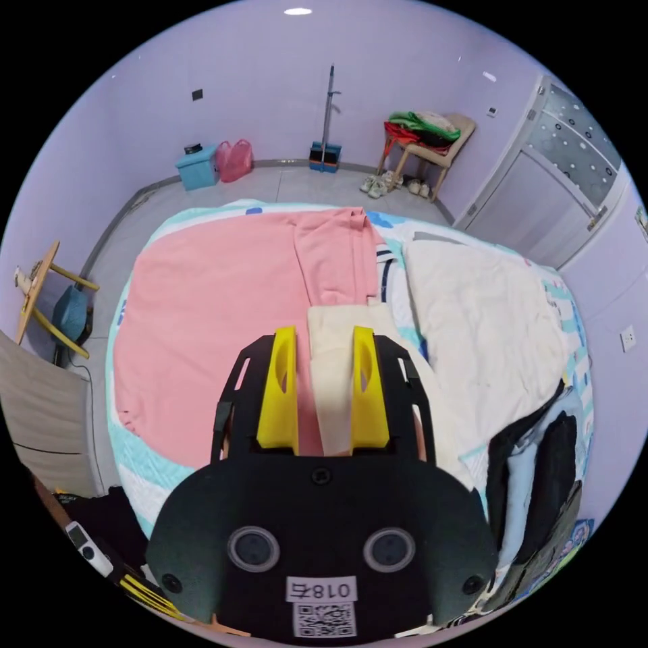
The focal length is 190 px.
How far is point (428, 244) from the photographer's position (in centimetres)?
27.9

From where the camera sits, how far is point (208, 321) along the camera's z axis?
17.7 cm

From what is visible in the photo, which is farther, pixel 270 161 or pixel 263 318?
pixel 270 161

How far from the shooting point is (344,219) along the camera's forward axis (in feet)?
0.815

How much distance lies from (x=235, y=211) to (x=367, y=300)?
0.285 m

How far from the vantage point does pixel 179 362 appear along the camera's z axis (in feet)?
0.514

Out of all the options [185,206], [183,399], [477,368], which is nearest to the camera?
[183,399]

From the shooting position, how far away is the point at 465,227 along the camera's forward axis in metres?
1.264

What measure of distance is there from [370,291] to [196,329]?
194mm

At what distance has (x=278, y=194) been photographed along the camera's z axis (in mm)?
1233

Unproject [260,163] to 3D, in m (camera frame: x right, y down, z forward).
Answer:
(-0.608, -1.625, 1.388)

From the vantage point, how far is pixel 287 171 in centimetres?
140.1

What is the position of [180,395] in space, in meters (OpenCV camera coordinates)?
(-0.134, 0.062, 0.145)

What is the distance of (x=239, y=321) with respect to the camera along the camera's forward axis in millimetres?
182

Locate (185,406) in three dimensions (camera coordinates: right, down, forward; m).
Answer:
(-0.127, 0.070, 0.143)

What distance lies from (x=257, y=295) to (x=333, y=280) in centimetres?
8.6

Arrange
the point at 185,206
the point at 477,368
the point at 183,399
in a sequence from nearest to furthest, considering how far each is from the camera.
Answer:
the point at 183,399 < the point at 477,368 < the point at 185,206

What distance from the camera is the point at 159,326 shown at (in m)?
0.164

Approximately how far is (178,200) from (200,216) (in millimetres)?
1664

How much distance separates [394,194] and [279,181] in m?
1.037

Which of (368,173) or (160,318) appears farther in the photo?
(368,173)

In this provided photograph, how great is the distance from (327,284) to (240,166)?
1.889 meters
